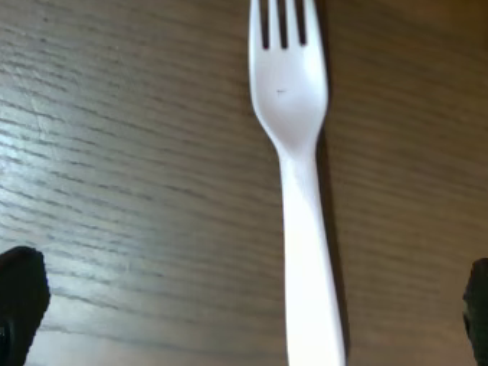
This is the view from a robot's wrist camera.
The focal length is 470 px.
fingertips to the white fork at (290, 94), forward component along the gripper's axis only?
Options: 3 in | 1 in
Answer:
3 in
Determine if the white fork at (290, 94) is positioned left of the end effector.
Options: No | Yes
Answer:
No
